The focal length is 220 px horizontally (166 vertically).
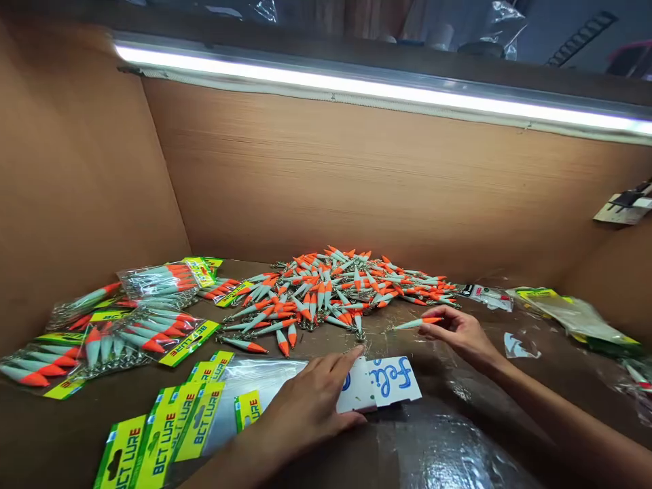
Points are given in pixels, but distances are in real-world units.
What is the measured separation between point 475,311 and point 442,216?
356 millimetres

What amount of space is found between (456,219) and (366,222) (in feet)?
0.79

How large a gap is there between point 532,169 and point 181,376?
847mm

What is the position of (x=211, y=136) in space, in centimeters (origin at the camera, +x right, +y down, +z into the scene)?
(-27.0, -34.9, 55.4)

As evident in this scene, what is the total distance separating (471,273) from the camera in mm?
614

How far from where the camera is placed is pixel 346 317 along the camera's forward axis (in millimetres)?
485

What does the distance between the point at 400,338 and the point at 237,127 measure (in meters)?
0.73

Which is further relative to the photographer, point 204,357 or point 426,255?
point 426,255

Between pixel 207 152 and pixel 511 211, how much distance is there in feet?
2.62

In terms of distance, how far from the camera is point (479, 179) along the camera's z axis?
456mm

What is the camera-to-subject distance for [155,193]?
544 millimetres

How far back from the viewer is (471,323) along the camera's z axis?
0.32m

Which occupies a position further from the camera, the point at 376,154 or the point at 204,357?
the point at 376,154

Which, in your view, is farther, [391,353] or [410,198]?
[410,198]

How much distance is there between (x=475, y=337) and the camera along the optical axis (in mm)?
299

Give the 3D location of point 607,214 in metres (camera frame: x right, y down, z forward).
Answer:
(0.682, -0.096, 0.422)

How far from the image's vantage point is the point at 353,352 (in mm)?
329

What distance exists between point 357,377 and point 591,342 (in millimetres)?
552

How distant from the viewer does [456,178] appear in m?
0.47

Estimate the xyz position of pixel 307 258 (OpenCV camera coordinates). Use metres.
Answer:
(-0.049, 0.052, 0.633)

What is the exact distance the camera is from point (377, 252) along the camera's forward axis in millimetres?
646
